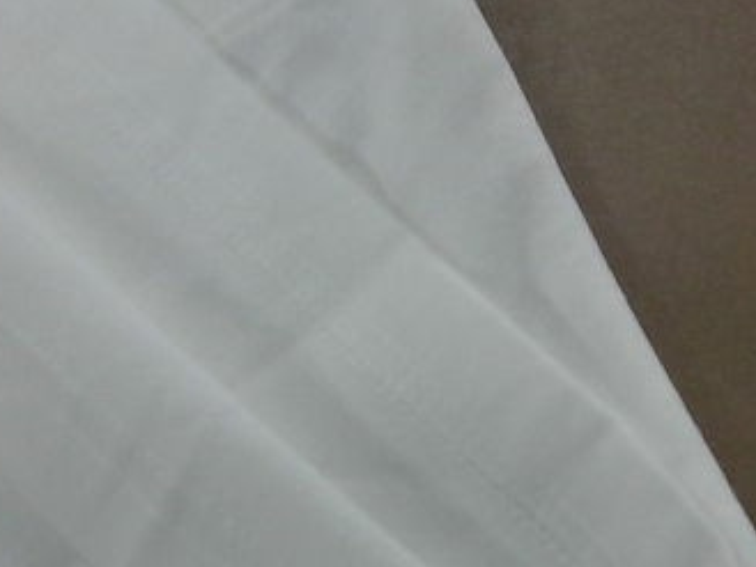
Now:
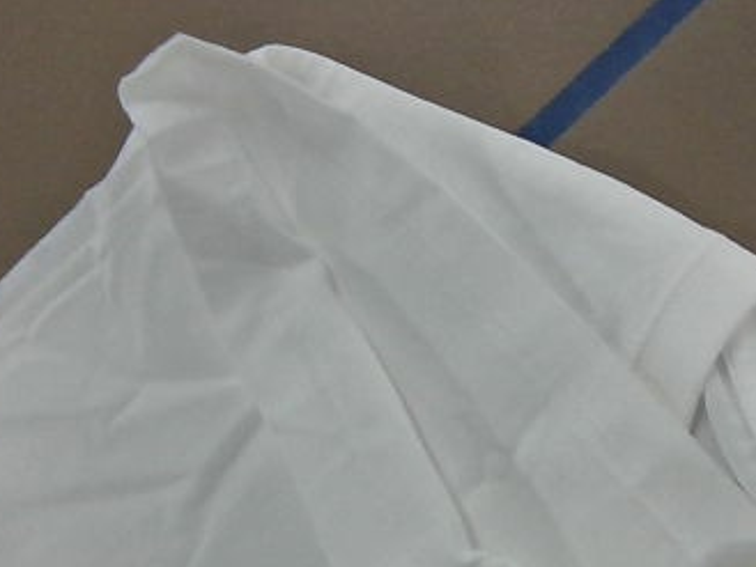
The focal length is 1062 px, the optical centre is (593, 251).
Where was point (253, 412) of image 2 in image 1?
out of view
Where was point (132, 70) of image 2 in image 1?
out of view
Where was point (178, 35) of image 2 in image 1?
out of view
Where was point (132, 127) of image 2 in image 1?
out of view
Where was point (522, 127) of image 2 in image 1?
out of view
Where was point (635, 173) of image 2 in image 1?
out of view
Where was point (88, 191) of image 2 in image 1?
out of view
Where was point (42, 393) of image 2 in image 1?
out of view
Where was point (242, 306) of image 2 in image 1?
out of view
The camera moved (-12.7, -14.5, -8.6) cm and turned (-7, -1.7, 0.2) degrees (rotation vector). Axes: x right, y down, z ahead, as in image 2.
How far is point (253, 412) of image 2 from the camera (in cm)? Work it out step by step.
In image 1: out of view, so can't triangulate
Estimated depth ≈ 31.0 cm
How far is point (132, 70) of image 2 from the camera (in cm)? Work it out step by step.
In image 1: out of view, so can't triangulate
Estimated depth ≈ 33.6 cm
